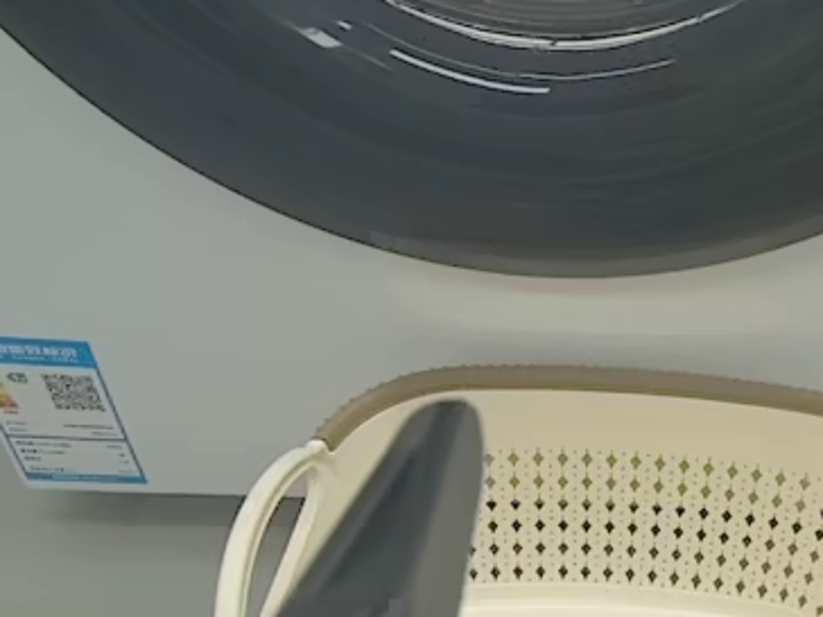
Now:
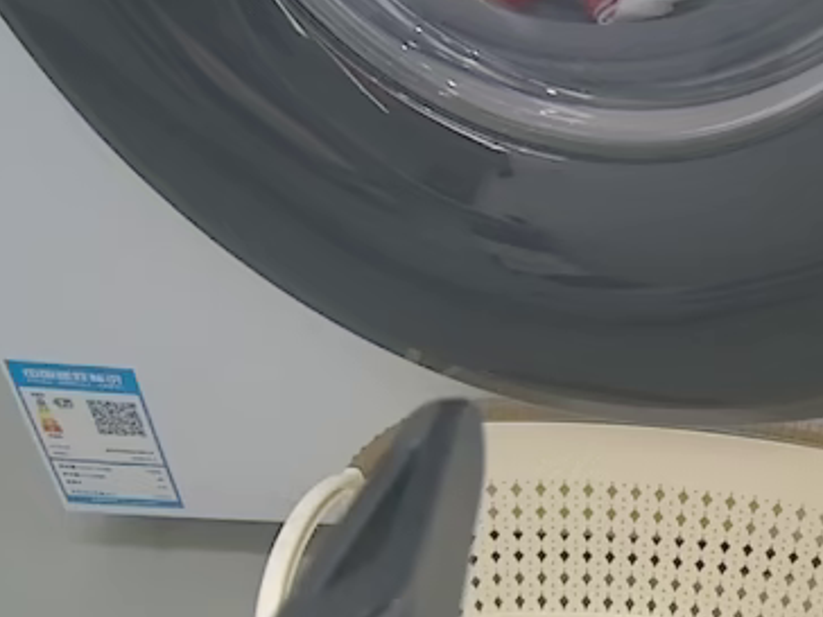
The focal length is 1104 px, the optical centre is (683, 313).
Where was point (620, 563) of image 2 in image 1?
[597, 532]
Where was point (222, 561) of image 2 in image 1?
[186, 536]
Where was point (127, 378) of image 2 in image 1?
[82, 351]
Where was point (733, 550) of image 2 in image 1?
[712, 516]
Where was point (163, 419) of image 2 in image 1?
[119, 392]
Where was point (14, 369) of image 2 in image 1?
out of view
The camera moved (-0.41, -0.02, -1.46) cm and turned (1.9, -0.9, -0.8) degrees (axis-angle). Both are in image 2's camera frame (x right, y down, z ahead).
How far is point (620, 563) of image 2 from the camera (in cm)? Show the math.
Match in image 1: (597, 532)
Lens distortion: small
Without the rotation = (597, 532) rotated by (-1.9, 0.9, 0.8) degrees = (611, 569)
Parallax in x = 611 - 620 = -9 px, too small to triangulate
Depth: about 57.2 cm
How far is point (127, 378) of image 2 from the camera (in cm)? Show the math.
Match in image 1: (82, 351)
Lens distortion: small
Without the rotation = (82, 351) rotated by (-1.9, 0.9, 0.8) degrees = (103, 379)
Parallax in x = 103 - 127 = -24 px
Pixels from centre = 103 - 683 = -580 px
Depth = (focal length * move right - pixels from centre * move ahead) / parallax = (1104 * (-0.41) - (-580) * (-1.46)) / (-24) = (-452.64 - 846.8) / (-24) = -1299.44 / (-24) = 54.1 cm
